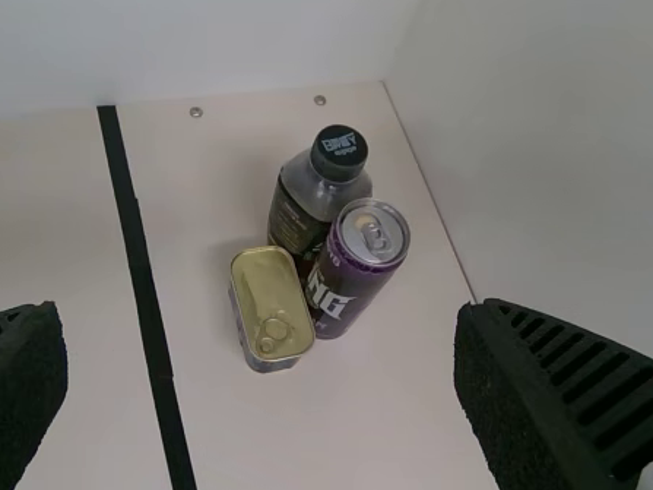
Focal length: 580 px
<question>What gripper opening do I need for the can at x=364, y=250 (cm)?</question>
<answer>About 5.1 centimeters.</answer>
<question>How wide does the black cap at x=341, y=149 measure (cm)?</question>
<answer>About 3.7 centimeters.</answer>
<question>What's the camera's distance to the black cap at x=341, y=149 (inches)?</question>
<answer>About 16.2 inches.</answer>
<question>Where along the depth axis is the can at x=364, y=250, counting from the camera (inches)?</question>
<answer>About 15.7 inches.</answer>
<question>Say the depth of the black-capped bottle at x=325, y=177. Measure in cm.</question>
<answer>About 42.0 centimeters.</answer>
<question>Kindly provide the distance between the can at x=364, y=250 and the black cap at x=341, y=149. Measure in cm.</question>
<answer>About 7.5 centimeters.</answer>
